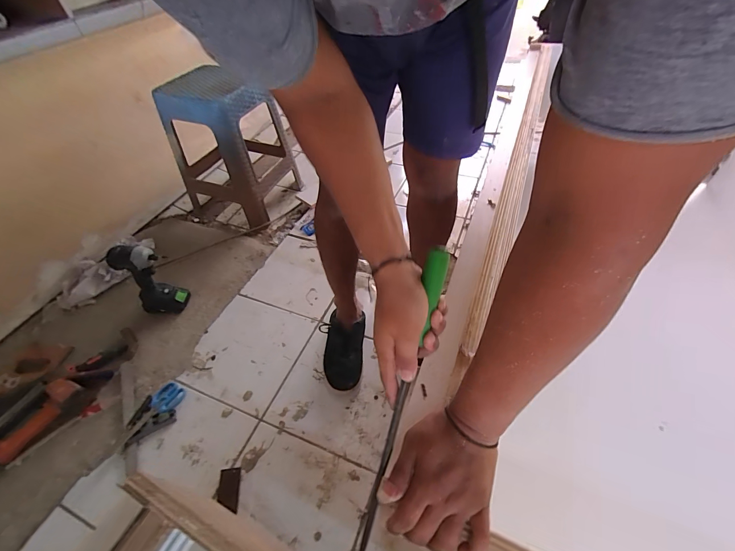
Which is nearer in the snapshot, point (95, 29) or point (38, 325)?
point (38, 325)

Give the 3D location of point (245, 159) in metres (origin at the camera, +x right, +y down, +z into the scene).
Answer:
(-0.422, -0.402, 1.126)

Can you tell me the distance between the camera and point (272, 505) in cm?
67.4

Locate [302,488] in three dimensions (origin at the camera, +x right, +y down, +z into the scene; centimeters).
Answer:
(-13.8, 45.1, 68.9)

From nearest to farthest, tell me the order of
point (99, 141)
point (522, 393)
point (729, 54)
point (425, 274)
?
point (729, 54), point (522, 393), point (425, 274), point (99, 141)

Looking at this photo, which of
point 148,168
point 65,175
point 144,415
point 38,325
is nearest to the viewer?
point 144,415

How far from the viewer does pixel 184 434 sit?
767mm

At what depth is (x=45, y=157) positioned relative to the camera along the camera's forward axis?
1.06 metres

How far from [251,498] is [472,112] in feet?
2.79

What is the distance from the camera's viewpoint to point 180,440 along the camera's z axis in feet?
2.49

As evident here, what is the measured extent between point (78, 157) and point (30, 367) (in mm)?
743

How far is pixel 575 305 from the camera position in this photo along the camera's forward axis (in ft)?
0.65

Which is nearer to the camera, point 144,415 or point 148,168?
point 144,415

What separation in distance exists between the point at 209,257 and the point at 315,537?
90.0 cm

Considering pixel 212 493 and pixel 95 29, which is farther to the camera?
pixel 95 29

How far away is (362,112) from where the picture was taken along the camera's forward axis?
362 millimetres

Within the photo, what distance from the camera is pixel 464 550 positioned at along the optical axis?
29.9 centimetres

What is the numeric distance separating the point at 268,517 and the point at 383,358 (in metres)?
0.55

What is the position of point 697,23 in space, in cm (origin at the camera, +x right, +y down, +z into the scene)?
(12.8, -9.8, 12.6)

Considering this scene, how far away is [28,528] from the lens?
658mm

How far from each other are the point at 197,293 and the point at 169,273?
0.10m

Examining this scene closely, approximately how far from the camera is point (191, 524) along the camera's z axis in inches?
12.68

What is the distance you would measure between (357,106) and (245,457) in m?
0.75
